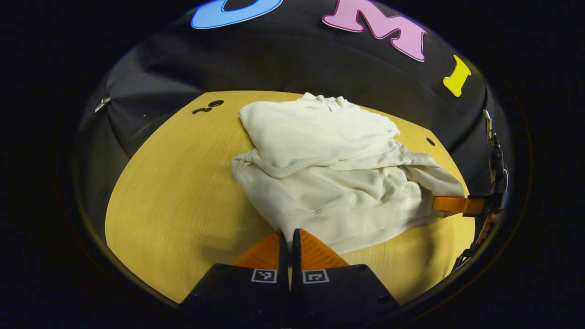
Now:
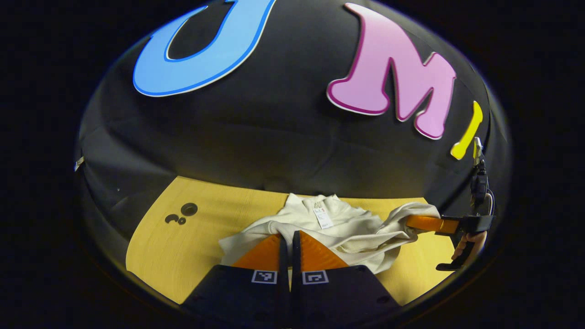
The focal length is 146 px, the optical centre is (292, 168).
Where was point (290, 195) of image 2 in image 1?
[306, 93]
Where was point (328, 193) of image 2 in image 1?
[338, 93]
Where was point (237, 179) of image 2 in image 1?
[261, 82]
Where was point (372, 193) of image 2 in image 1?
[376, 103]
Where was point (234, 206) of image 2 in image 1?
[257, 102]
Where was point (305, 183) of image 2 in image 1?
[316, 81]
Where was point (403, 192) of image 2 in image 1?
[406, 110]
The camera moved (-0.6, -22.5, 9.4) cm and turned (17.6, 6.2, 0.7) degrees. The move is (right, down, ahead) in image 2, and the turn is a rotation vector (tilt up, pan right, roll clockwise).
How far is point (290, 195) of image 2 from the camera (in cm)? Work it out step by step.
Match in image 1: (306, 93)
Lens distortion: too large to triangulate
Estimated depth ≈ 41.5 cm
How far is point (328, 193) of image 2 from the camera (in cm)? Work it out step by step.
Match in image 1: (338, 93)
Lens distortion: too large to triangulate
Estimated depth ≈ 40.9 cm
